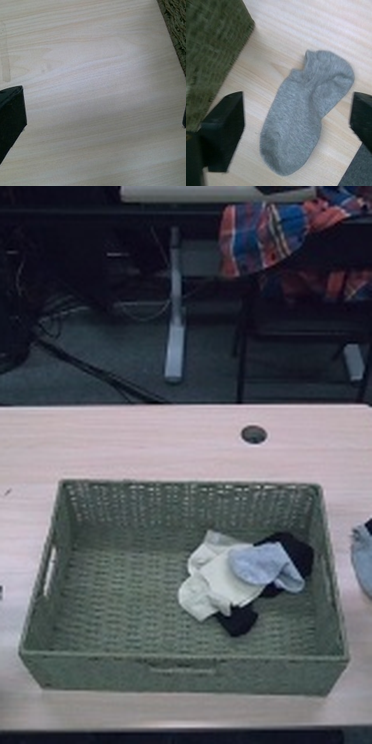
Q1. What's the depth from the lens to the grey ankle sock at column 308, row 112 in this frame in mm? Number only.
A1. 206

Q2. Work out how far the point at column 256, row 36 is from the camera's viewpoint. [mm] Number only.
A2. 211

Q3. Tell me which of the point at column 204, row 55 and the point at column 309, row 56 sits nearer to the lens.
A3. point at column 204, row 55

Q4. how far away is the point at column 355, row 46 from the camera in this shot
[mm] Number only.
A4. 202

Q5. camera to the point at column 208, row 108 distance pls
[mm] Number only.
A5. 219

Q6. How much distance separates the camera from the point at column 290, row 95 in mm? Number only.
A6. 209

